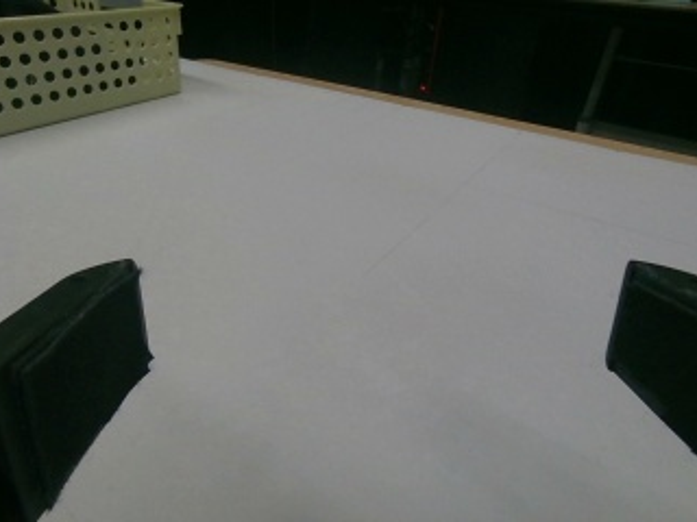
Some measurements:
[request] In this image, is pixel <425, 255> over 0.2m away from the camera? Return JSON.
[reply] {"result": true}
[request] Is it pixel <462, 166> or pixel <109, 392> that's closer to the camera? Return JSON.
[reply] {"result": "pixel <109, 392>"}
[request] the depth at pixel <608, 229>? I need it in meters. Round it. Return JSON.
[reply] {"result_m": 0.28}
[request] How far from the camera would you say pixel <319, 259> is? I need it in meters. Round it. Return JSON.
[reply] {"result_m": 0.24}
[request] From the camera, how far is pixel <395, 220>? I need it in meters. Round it. Return JSON.
[reply] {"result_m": 0.28}
